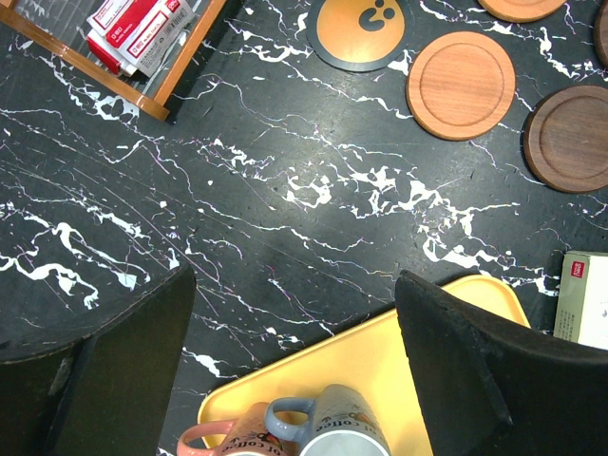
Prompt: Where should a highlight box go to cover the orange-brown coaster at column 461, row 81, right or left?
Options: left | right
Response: right

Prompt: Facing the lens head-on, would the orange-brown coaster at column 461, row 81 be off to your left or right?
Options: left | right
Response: left

